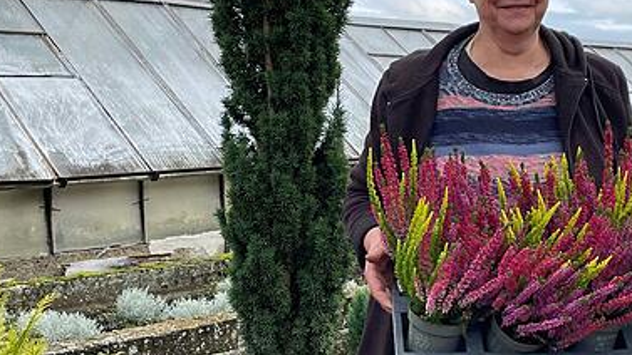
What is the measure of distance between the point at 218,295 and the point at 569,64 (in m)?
3.72

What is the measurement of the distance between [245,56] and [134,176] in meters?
4.35

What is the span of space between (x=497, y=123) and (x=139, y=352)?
2689mm

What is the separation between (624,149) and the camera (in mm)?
2159

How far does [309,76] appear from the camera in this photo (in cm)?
434

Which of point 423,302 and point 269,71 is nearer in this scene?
point 423,302

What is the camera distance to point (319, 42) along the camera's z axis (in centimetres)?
436

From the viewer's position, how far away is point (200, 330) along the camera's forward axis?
467 cm

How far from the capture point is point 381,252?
201cm

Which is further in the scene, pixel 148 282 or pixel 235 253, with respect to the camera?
pixel 148 282

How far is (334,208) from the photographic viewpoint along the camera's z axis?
4.43 m

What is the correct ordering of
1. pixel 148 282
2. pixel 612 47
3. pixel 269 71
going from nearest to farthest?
pixel 269 71 → pixel 148 282 → pixel 612 47

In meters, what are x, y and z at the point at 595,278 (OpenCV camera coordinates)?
(0.54, 0.20, 1.84)

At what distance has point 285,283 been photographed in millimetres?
4291

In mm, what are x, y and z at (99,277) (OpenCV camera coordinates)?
(-1310, 609, 5938)

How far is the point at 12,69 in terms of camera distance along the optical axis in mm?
8941

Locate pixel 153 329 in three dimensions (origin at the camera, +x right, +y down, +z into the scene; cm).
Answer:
(-76, 71, 455)

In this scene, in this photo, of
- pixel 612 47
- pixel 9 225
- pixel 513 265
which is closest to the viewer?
pixel 513 265

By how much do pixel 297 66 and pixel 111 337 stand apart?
1480 millimetres

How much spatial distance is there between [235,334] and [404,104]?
9.54 feet

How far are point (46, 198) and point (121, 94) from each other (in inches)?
60.2

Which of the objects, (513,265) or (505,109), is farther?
(505,109)

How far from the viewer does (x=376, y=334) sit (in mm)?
2146
